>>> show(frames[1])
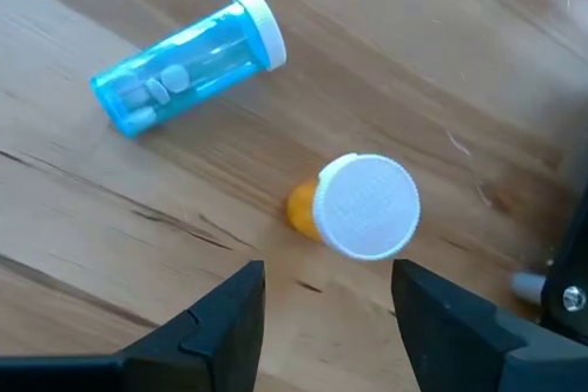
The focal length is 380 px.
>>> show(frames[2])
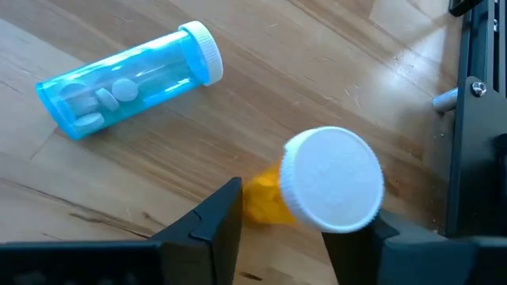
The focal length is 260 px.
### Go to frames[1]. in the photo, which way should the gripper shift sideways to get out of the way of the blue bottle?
right

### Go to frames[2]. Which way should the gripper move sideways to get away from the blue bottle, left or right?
right

